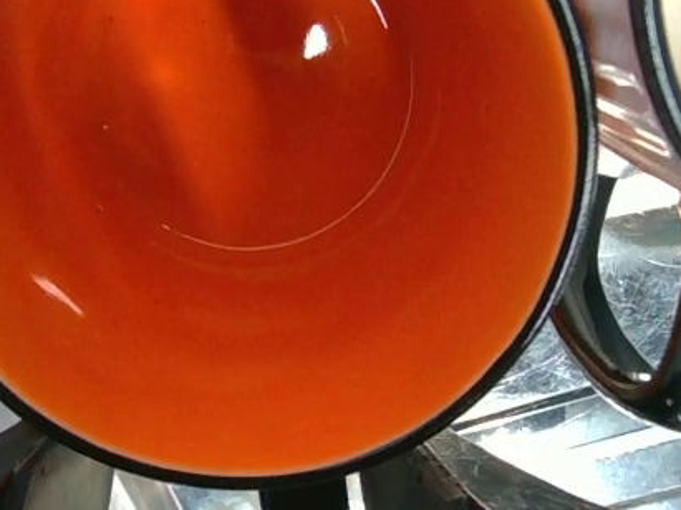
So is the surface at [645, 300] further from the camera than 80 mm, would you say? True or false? true
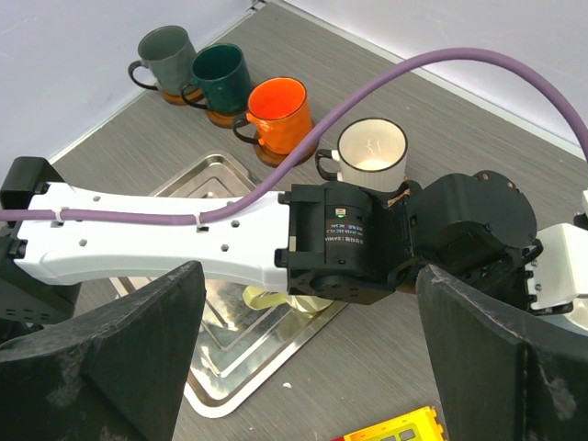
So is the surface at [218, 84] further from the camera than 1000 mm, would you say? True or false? false
